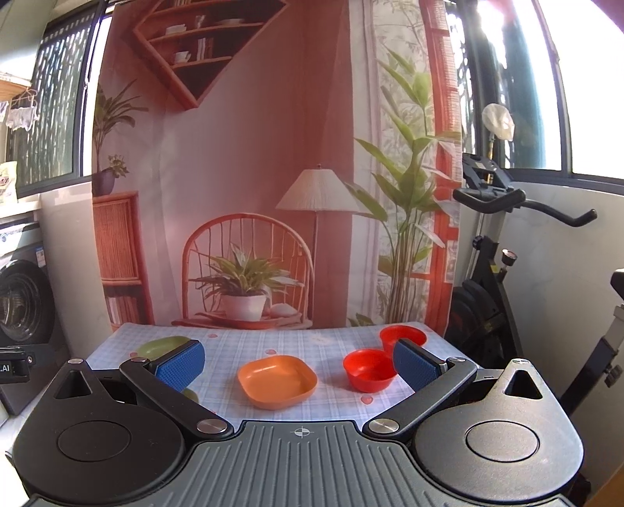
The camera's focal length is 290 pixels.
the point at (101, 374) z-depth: 8 centimeters
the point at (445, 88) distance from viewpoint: 75 centimeters
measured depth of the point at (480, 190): 80 centimeters
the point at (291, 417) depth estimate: 49 centimeters
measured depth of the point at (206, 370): 62 centimeters
